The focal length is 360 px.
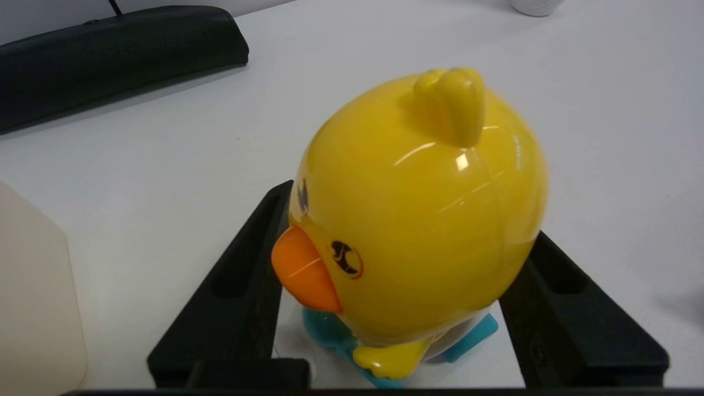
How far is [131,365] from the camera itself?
5.90 inches

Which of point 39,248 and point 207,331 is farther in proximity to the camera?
point 39,248

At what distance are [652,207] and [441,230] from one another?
0.199 meters

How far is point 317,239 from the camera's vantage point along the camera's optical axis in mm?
71

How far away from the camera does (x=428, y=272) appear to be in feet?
0.207

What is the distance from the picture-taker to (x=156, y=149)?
0.224 metres

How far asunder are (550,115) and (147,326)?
266mm

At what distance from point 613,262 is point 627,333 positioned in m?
0.127

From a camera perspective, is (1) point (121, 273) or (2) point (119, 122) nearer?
(1) point (121, 273)

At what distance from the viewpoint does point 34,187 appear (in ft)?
0.686

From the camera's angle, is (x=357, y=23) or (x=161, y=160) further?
(x=357, y=23)

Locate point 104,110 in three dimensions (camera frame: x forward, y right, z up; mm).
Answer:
(247, -174, 63)

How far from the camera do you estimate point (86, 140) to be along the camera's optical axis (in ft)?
0.756

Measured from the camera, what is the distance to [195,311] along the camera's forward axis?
7.5 centimetres

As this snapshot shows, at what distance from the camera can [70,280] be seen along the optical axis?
16.8 cm

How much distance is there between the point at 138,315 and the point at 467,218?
164 millimetres

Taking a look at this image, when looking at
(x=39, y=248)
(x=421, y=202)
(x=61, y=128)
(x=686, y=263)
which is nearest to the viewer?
(x=421, y=202)

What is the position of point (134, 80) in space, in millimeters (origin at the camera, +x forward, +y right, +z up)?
(243, -150, 83)

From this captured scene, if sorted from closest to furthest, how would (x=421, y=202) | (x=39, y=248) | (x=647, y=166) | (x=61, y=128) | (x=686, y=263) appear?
(x=421, y=202) → (x=39, y=248) → (x=686, y=263) → (x=647, y=166) → (x=61, y=128)

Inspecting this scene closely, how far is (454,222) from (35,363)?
15.0cm

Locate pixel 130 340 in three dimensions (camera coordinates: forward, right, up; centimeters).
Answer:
(15.6, -9.8, -6.2)

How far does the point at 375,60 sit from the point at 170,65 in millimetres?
148

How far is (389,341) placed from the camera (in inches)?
3.04
